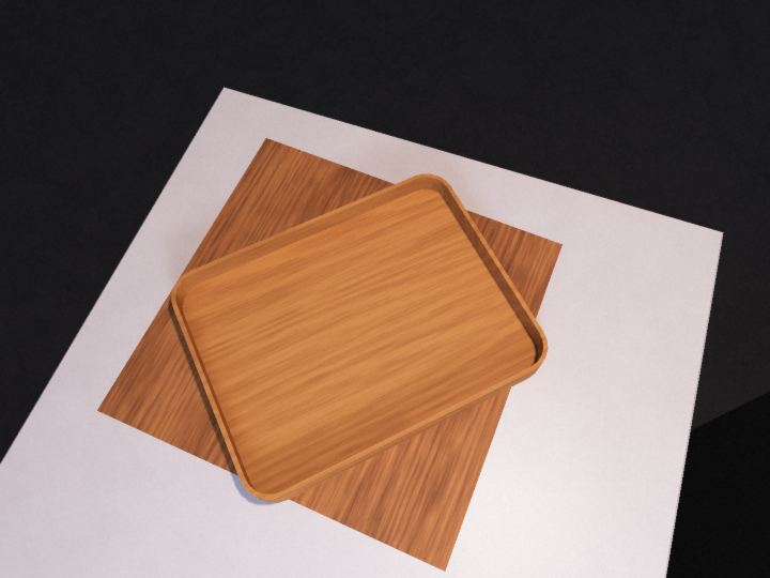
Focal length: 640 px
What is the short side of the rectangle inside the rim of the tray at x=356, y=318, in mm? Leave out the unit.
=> 206
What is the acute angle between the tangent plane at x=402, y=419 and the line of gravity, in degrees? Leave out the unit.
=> 90
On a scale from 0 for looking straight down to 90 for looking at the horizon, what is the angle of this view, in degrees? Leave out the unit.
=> 24
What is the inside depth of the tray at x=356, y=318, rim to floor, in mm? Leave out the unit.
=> 21
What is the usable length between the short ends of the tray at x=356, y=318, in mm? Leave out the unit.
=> 267
